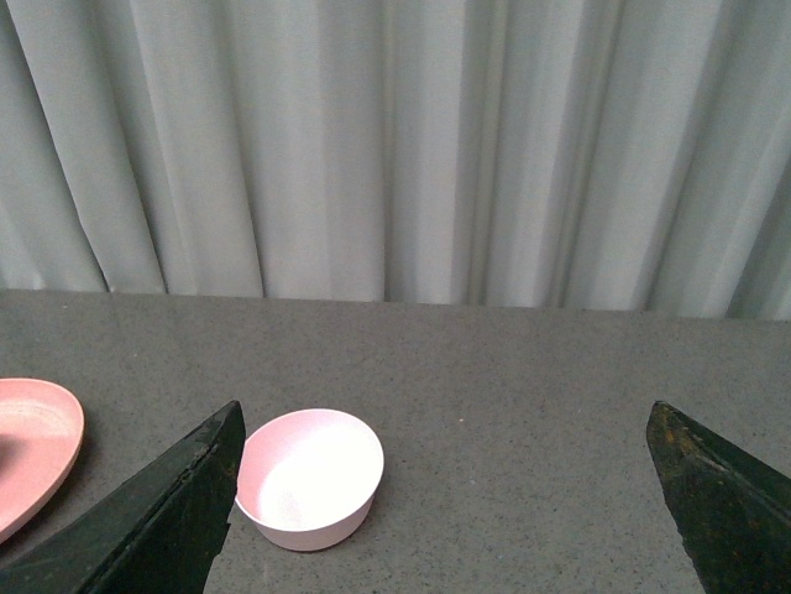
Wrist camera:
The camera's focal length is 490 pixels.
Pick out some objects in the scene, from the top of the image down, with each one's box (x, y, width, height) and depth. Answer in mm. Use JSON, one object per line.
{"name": "gray curtain", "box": [0, 0, 791, 318], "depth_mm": 636}
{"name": "pink plate", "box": [0, 379, 84, 163], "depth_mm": 486}
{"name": "pink bowl", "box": [236, 408, 147, 143], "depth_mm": 437}

